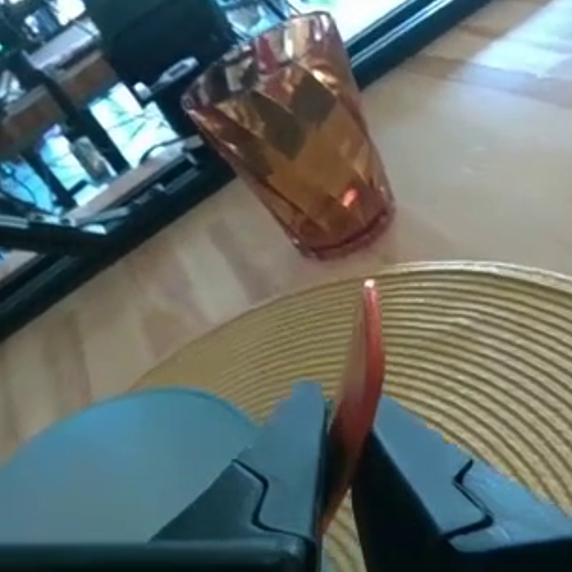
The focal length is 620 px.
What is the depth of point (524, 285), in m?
0.27
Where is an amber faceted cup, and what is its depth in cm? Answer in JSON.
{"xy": [301, 138], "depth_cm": 30.4}
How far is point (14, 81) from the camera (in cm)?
137.6
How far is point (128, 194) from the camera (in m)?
0.54
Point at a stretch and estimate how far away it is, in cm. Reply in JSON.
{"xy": [350, 409], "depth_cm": 8.8}
